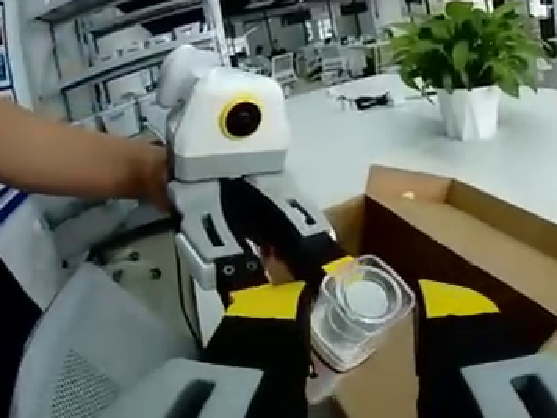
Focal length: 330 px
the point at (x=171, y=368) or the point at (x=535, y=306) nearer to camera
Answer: point at (x=171, y=368)
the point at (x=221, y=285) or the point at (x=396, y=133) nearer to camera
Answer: point at (x=221, y=285)
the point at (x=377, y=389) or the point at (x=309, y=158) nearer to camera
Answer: point at (x=377, y=389)
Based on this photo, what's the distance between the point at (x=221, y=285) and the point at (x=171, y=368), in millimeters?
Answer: 95
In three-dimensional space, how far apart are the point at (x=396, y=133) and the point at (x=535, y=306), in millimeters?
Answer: 713
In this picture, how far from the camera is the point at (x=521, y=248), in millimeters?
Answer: 317
